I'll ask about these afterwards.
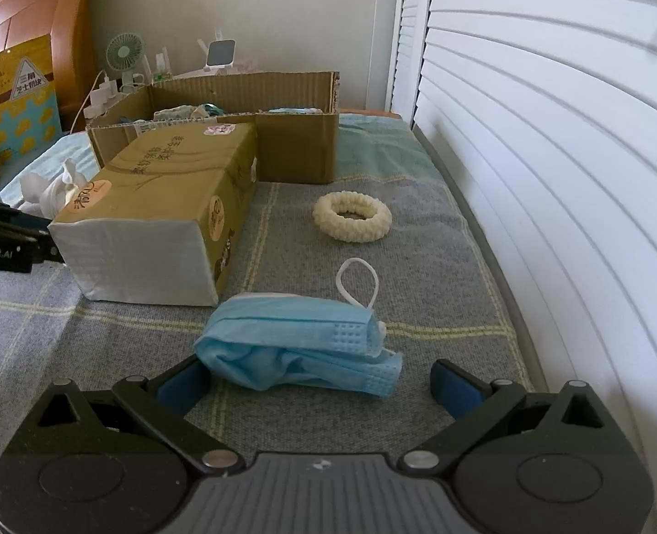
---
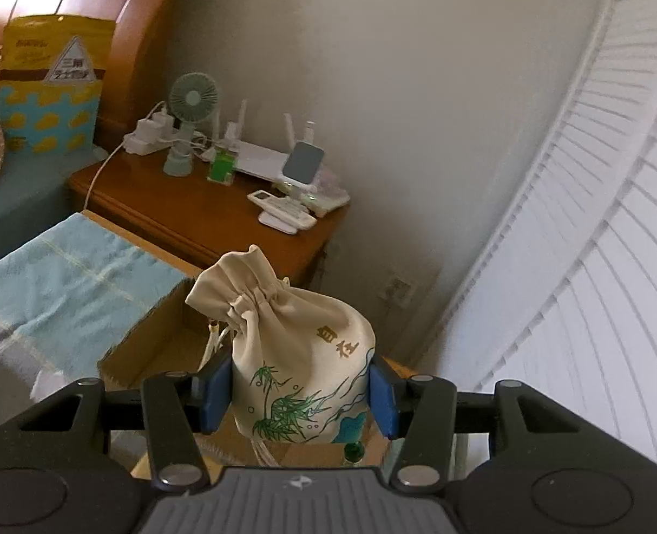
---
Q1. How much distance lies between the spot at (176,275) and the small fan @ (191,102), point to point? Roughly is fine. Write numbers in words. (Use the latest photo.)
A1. Forty-two centimetres

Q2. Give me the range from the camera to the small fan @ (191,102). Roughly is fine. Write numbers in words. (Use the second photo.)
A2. Seventy centimetres

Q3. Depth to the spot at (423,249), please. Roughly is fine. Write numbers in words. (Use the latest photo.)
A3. Ninety-five centimetres

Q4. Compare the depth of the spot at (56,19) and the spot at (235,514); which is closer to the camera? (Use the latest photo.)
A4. The spot at (235,514)

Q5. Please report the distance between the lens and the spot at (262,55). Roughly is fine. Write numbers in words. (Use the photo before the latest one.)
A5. Eighty-one centimetres

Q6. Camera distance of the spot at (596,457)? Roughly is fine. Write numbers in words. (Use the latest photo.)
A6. Five centimetres

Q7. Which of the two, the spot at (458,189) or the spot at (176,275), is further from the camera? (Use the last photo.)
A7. The spot at (458,189)

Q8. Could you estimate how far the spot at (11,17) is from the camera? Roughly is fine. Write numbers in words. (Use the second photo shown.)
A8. Seventy-five centimetres

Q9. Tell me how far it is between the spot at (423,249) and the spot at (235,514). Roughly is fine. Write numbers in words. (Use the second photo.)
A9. Ninety-four centimetres

